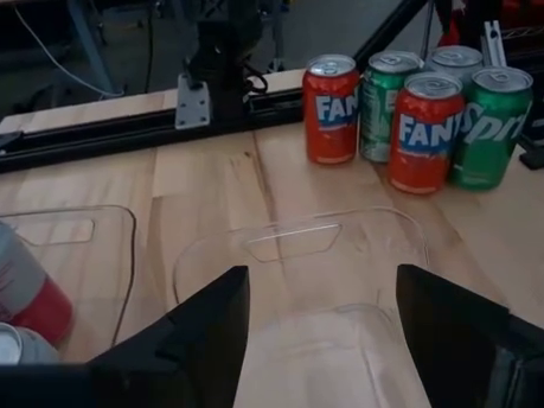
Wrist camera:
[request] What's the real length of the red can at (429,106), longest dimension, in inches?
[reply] 5.0 inches
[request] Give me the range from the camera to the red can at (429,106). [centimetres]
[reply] 36.0 centimetres
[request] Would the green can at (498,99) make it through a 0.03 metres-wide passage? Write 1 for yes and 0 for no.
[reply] 0
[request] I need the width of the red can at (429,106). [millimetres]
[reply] 63 millimetres
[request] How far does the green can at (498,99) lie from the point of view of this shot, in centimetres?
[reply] 35.8 centimetres
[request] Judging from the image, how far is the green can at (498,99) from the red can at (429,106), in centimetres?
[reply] 6.5 centimetres
